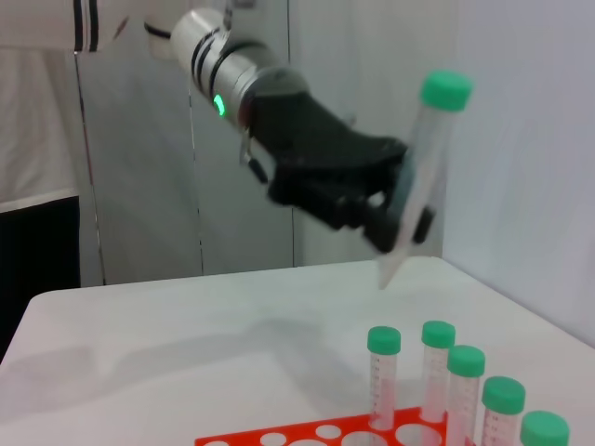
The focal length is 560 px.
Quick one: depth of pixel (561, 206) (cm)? About 66.1 cm
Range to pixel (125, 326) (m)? About 0.666 m
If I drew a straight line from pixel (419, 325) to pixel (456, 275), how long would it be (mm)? About 204 mm
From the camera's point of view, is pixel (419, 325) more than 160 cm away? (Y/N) N
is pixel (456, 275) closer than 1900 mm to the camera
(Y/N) Y
